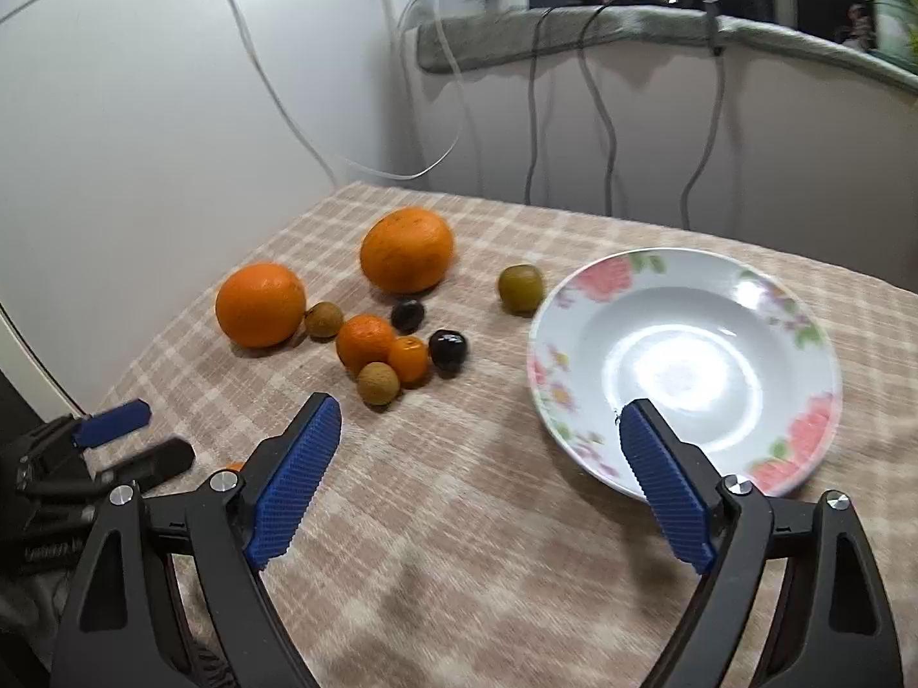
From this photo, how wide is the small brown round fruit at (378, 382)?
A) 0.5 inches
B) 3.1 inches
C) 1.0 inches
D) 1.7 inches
C
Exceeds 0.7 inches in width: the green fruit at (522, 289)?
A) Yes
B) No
A
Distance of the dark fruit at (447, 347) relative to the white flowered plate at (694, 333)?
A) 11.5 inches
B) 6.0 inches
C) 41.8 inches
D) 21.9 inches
B
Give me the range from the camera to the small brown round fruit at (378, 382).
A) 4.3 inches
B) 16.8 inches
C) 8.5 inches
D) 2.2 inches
C
